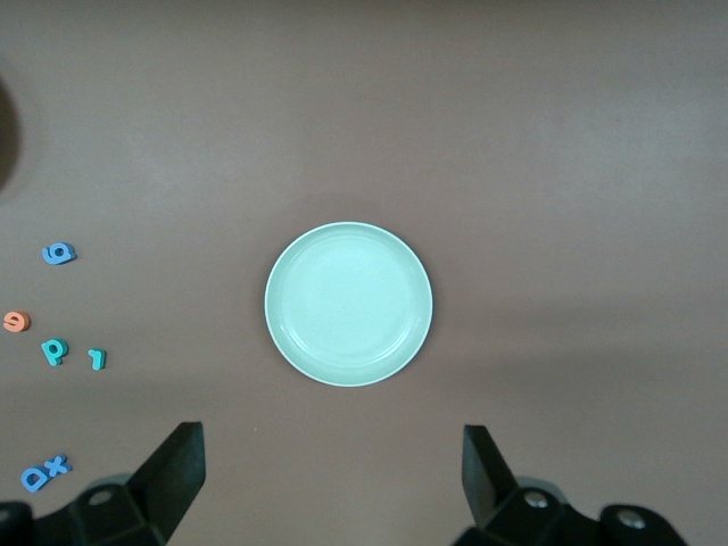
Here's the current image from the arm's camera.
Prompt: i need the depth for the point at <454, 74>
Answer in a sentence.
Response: The point at <454, 74> sits 51.4 cm from the camera.

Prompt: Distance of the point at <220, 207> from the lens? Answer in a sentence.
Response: From the look of it, the point at <220, 207> is 53.4 cm from the camera.

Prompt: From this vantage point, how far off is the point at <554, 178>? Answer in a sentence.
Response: The distance from the camera to the point at <554, 178> is 52.7 cm.

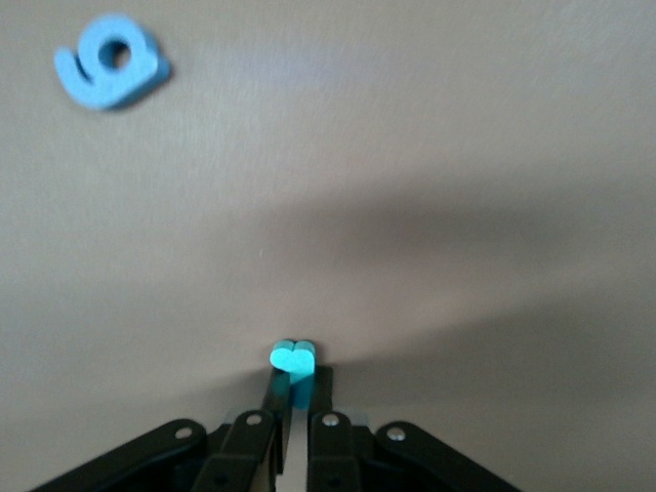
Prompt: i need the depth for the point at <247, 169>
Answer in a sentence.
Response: The point at <247, 169> sits 14.6 cm from the camera.

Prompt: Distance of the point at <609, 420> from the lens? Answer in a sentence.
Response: From the look of it, the point at <609, 420> is 16.0 cm from the camera.

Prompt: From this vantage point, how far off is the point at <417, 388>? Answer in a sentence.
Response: The distance from the camera to the point at <417, 388> is 16.0 cm.

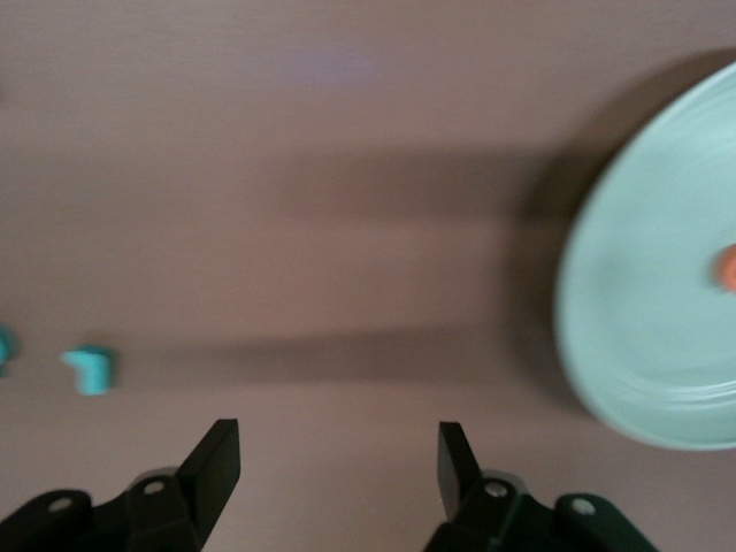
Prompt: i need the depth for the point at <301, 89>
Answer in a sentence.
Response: The point at <301, 89> sits 18.5 cm from the camera.

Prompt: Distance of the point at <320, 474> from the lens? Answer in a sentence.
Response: From the look of it, the point at <320, 474> is 26.6 cm from the camera.

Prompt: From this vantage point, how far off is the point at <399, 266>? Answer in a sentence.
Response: The distance from the camera to the point at <399, 266> is 21.7 cm.

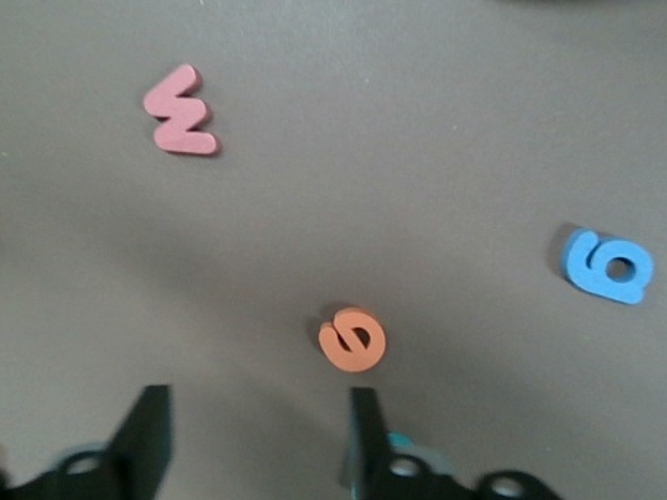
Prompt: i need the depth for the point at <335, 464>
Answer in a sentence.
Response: The point at <335, 464> sits 25.5 cm from the camera.

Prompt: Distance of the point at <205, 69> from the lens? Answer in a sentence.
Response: From the look of it, the point at <205, 69> is 22.3 cm from the camera.

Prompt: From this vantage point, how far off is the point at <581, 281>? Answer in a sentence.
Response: The distance from the camera to the point at <581, 281> is 23.0 cm.

